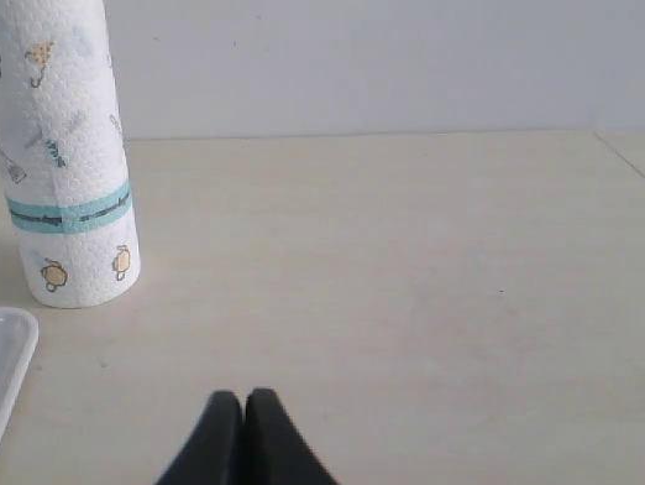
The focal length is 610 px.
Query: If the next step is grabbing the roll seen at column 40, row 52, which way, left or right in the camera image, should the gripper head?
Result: Left
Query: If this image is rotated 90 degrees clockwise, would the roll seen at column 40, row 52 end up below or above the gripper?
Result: Above
